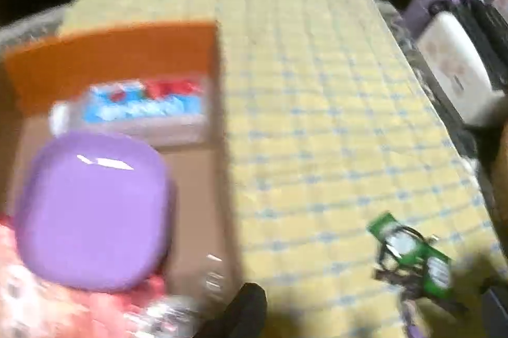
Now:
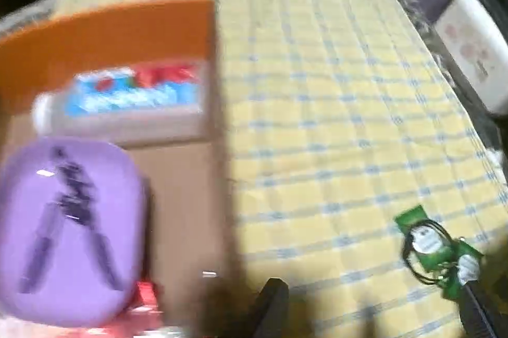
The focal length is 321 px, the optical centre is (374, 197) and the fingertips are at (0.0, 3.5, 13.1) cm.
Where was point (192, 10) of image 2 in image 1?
[196, 32]
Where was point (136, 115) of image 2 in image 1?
[148, 122]
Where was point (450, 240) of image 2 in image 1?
[423, 240]
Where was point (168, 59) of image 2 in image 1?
[175, 75]
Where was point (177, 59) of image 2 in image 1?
[183, 75]
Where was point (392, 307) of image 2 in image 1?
[369, 296]
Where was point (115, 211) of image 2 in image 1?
[138, 202]
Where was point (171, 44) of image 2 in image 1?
[178, 62]
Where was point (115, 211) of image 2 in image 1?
[138, 201]
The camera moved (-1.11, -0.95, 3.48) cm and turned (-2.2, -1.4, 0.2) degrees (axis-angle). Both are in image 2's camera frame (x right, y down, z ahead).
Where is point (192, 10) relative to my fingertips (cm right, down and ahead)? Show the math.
Match in image 1: (196, 32)
Lens distortion: too large to triangulate
Depth by eye ≈ 18.0 cm
Right of the camera ≈ -13.6 cm
Down from the camera ≈ -14.0 cm
From the fingertips = (right, down, depth) − fingertips = (-13.6, -14.0, 18.0) − (0.0, 3.5, 13.1) = (-13.6, -17.5, 4.9) cm
Between the fingers? no
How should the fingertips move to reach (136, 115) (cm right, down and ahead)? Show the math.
Match in image 1: (148, 122)
Lens distortion: too large to triangulate
Depth by eye ≈ 17.8 cm
Right of the camera ≈ -17.1 cm
Down from the camera ≈ -5.9 cm
From the fingertips = (right, down, depth) − fingertips = (-17.1, -5.9, 17.8) − (0.0, 3.5, 13.1) = (-17.1, -9.4, 4.7) cm
Between the fingers? no
